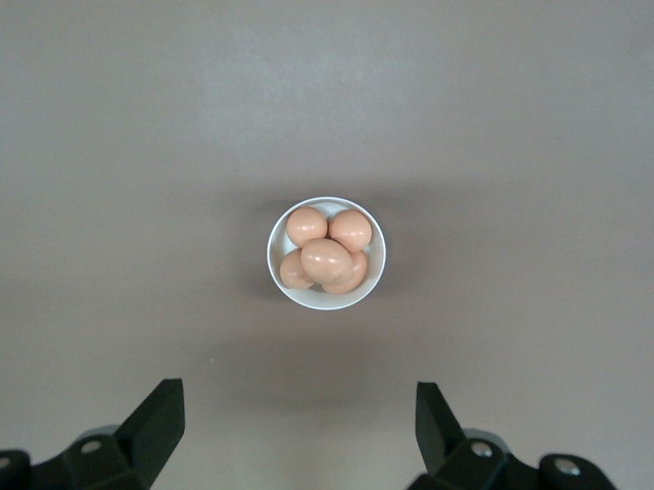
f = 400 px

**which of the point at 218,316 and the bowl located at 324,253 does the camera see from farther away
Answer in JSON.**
{"result": "point at 218,316"}

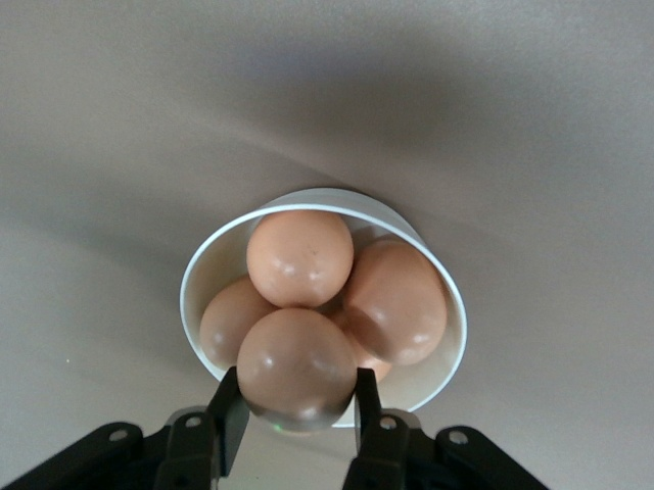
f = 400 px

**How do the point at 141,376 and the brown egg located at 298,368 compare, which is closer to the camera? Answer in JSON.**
{"result": "brown egg located at 298,368"}

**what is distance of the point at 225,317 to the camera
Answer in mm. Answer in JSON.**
{"result_mm": 163}

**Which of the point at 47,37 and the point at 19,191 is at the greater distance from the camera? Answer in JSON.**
{"result": "point at 19,191"}

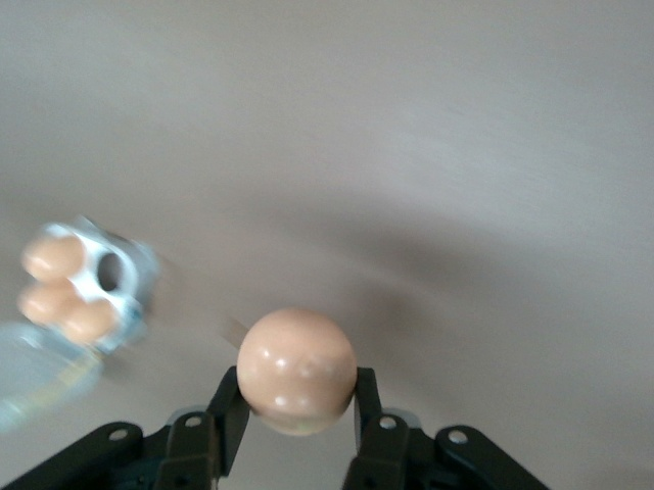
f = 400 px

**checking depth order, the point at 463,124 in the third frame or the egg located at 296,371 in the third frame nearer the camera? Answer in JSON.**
{"result": "egg located at 296,371 in the third frame"}

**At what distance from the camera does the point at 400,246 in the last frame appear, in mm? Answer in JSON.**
{"result_mm": 312}

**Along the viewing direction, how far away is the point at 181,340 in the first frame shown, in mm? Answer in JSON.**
{"result_mm": 470}

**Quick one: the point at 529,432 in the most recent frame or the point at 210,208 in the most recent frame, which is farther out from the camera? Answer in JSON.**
{"result": "point at 210,208 in the most recent frame"}

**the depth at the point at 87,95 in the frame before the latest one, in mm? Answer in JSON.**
{"result_mm": 174}

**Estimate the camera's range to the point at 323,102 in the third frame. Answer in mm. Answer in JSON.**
{"result_mm": 315}

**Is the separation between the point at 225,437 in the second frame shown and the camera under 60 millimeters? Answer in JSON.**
{"result": false}

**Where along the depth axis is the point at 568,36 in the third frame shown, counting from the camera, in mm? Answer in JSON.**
{"result_mm": 265}

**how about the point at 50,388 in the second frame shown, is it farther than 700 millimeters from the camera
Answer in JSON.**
{"result": false}

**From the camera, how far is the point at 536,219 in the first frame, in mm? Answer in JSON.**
{"result_mm": 440}

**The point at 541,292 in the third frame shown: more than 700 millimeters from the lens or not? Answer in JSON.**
{"result": false}

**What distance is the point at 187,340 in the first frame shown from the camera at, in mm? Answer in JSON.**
{"result_mm": 470}

